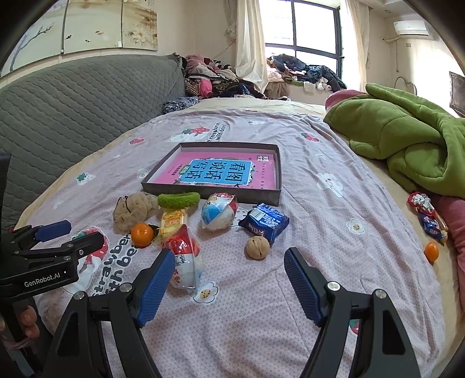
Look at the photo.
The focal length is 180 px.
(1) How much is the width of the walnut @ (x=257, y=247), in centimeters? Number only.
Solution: 3.4
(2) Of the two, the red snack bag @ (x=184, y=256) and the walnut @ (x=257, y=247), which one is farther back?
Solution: walnut
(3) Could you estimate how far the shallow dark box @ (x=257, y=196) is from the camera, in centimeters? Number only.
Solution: 32.9
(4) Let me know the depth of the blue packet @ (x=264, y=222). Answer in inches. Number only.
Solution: 10.3
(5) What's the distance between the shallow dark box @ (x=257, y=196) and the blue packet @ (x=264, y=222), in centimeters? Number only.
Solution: 7.9
